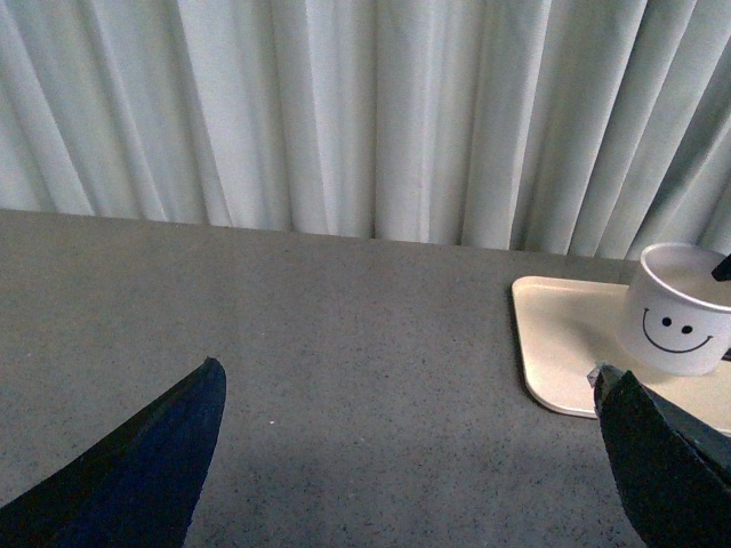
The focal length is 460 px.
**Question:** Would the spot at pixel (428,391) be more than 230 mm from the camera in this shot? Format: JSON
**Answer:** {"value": true}

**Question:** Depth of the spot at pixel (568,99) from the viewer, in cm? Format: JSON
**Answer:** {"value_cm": 56}

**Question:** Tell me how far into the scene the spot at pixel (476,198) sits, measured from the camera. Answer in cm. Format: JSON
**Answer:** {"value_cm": 64}

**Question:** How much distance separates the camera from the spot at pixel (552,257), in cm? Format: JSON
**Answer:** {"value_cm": 66}

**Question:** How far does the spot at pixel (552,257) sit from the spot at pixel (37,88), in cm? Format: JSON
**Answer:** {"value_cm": 77}

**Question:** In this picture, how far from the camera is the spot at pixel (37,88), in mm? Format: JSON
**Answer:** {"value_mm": 630}

